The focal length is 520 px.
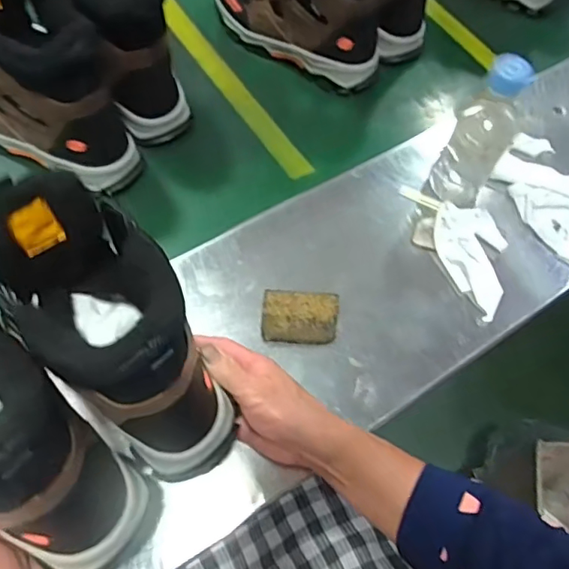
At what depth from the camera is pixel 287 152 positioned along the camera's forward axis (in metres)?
0.613

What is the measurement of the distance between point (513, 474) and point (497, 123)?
0.706 metres

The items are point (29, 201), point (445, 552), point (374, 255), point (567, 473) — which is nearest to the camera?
point (29, 201)

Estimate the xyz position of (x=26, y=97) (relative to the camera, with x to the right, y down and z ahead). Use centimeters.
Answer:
(-22.9, -16.7, 47.2)

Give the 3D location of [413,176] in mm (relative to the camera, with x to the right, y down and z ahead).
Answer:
(145, -120, 577)

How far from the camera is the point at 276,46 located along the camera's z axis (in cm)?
66.3

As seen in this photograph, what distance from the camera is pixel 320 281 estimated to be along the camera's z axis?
51.8 cm

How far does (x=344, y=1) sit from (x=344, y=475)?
0.493 meters

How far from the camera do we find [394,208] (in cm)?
55.7

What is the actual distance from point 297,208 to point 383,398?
0.706ft

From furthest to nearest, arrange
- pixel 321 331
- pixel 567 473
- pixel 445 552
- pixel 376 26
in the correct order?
1. pixel 567 473
2. pixel 376 26
3. pixel 321 331
4. pixel 445 552

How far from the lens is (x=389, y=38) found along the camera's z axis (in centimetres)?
66.0

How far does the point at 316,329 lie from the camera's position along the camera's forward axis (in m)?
0.478

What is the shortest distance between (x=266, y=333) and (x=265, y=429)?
0.103 metres

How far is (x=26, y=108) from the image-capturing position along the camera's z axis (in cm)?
48.6

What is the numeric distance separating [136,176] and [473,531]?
46.7 cm

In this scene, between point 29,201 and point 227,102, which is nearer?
point 29,201

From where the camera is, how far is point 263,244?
529 millimetres

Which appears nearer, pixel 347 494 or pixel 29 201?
pixel 29 201

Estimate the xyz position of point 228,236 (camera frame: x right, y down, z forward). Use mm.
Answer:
(-56, -49, 524)

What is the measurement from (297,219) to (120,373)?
31.3cm

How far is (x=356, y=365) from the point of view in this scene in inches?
18.69

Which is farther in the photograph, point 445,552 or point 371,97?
point 371,97
